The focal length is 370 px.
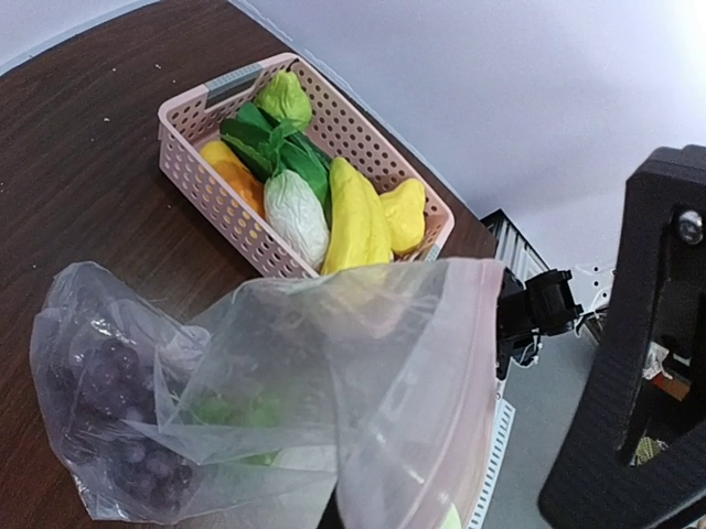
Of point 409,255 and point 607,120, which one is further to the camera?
point 607,120

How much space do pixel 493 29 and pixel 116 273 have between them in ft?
1.88

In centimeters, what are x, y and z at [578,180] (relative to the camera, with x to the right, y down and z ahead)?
(38.1, -16.8, 56.5)

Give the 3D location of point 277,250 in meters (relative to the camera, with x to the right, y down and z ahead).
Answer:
(-0.073, -0.021, 0.312)

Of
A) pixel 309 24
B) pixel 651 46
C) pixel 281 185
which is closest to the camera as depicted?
pixel 281 185

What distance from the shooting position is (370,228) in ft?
1.15

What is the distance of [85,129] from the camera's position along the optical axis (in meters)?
0.30

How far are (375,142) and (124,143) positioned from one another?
0.29m

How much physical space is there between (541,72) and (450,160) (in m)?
0.23

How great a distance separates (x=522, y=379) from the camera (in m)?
0.55

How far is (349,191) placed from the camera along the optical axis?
0.35 metres

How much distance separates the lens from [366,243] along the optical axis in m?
0.34

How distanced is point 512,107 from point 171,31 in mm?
533

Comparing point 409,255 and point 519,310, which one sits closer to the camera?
point 409,255

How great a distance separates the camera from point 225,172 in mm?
321

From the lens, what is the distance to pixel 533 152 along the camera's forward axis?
565mm

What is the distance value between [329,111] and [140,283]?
0.29 meters

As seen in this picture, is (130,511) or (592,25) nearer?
(130,511)

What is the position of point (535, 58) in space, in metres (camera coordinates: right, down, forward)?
(0.259, -0.325, 0.450)

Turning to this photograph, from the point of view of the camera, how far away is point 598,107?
0.46 meters

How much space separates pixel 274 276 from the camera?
13.85 inches

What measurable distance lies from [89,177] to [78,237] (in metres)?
0.07

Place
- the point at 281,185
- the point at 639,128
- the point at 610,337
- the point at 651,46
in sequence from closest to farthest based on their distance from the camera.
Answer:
the point at 610,337, the point at 281,185, the point at 651,46, the point at 639,128
